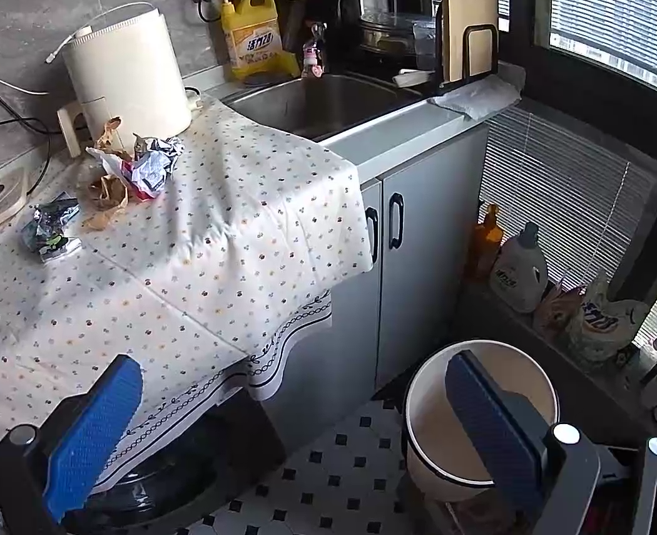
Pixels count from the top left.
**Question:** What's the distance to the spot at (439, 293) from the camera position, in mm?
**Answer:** Approximately 1017 mm

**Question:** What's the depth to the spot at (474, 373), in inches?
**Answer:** Approximately 4.0 in

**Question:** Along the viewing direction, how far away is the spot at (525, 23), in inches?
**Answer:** Approximately 24.4 in

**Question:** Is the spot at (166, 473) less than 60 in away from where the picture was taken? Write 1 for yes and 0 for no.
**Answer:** 1

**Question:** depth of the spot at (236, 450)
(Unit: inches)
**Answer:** Approximately 32.8 in

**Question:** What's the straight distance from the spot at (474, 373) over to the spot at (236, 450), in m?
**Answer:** Approximately 0.879 m

